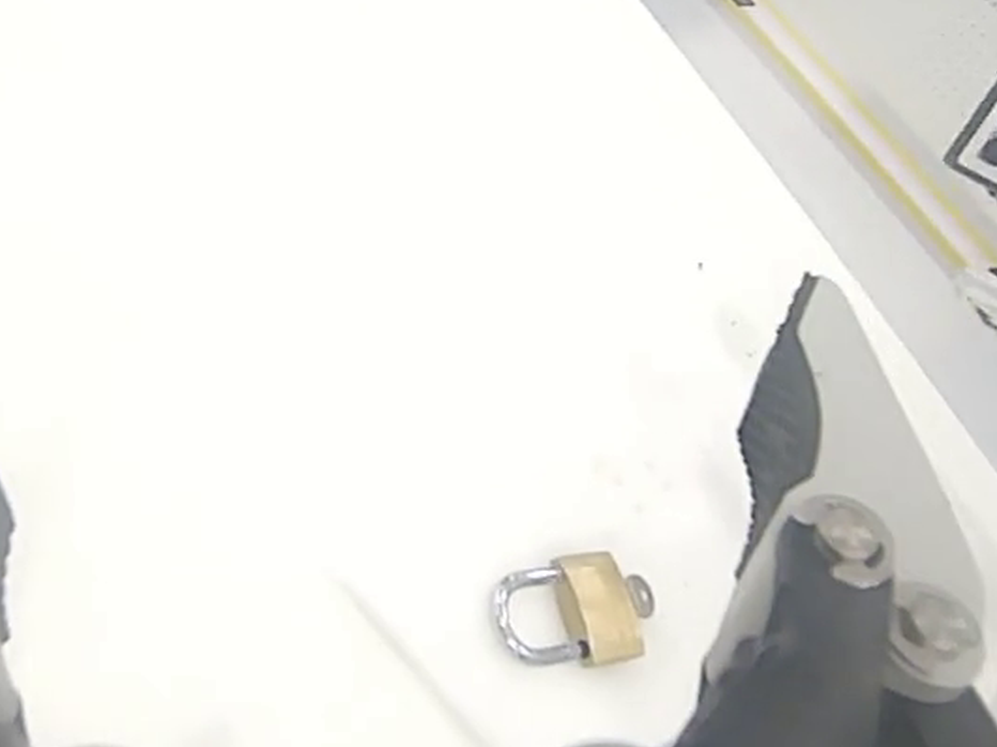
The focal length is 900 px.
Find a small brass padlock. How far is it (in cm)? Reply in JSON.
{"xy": [599, 605], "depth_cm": 39.5}
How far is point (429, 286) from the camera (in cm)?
46.0
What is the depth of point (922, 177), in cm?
269.7
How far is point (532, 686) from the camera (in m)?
0.358
